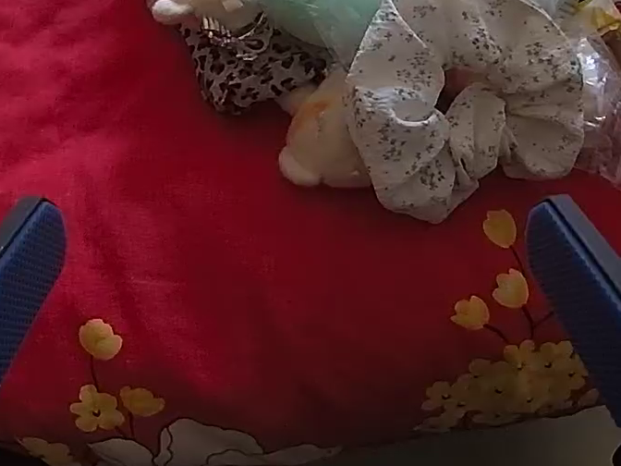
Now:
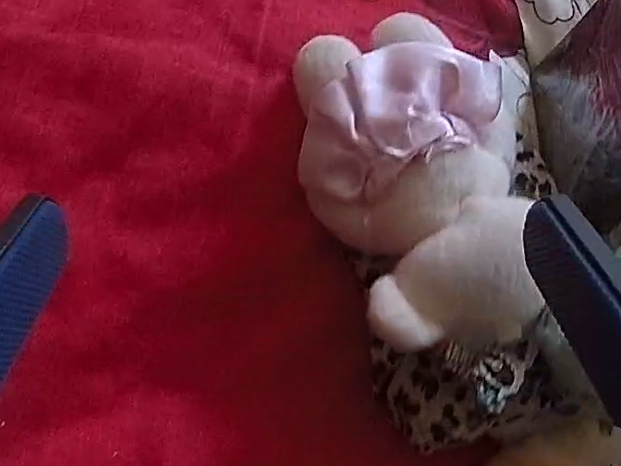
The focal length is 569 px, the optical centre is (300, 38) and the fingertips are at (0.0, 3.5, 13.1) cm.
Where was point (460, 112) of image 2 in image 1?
out of view
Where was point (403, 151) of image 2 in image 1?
out of view
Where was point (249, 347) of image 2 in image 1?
[130, 91]
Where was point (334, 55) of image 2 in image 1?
out of view
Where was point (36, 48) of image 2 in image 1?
out of view
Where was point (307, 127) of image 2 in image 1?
out of view
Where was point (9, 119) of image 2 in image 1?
out of view
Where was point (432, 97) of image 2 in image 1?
out of view
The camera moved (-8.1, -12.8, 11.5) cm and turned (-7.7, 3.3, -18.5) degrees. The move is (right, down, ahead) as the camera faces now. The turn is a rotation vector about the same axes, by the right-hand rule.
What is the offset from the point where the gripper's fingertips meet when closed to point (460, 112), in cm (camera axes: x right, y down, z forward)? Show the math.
In image 1: out of view, so can't triangulate
Estimated depth ≈ 15.0 cm
Right of the camera ≈ 4.4 cm
Down from the camera ≈ 2.0 cm
Offset = (right, down, depth) - fingertips = (4.4, 2.0, 15.0) - (0.0, 3.5, 13.1) = (4.4, -1.5, 1.9) cm
Between the fingers? no
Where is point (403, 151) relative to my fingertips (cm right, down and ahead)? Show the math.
In image 1: out of view, so can't triangulate
Estimated depth ≈ 14.2 cm
Right of the camera = (x - centre x) × depth / focal length = (403 - 300) × 14.2 / 569 = 2.6 cm
Down from the camera = (y - centre y) × depth / focal length = (151 - 38) × 14.2 / 569 = 2.8 cm
Offset = (right, down, depth) - fingertips = (2.6, 2.8, 14.2) - (0.0, 3.5, 13.1) = (2.6, -0.7, 1.1) cm
Between the fingers? maybe
